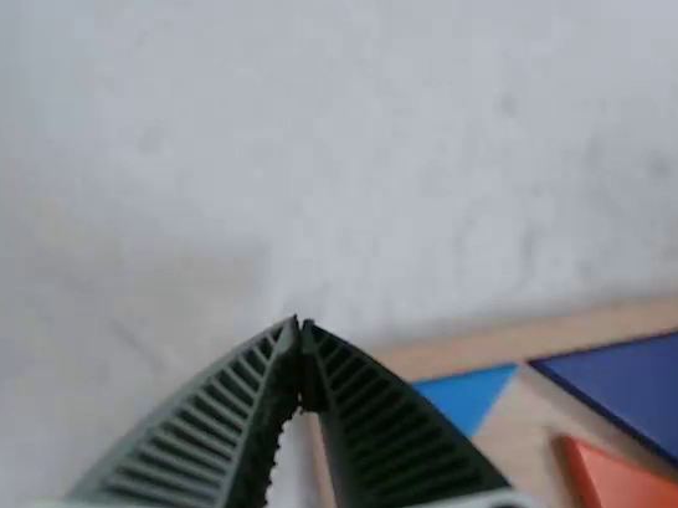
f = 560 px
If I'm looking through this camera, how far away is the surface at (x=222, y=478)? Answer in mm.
84 mm.
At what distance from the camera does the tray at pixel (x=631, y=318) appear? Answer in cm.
15.3 cm.
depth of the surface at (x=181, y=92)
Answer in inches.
6.2 in.
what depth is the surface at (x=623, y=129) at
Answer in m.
0.166 m.
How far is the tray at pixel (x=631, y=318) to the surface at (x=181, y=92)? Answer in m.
0.139 m.
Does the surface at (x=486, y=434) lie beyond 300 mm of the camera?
No.
